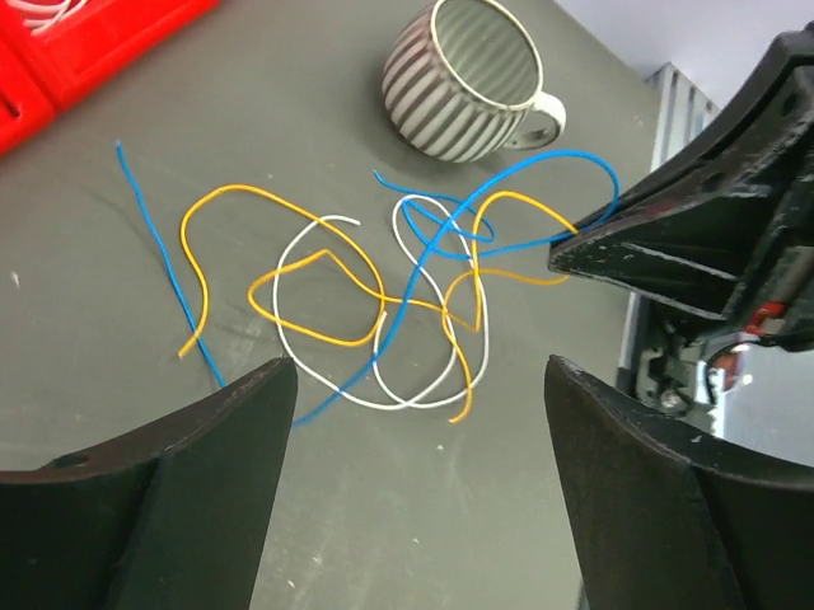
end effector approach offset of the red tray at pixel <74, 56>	15.2 cm
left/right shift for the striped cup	Right 2.6 cm
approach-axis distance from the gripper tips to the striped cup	20.8 cm
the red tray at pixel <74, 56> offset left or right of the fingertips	Left 16.0 cm
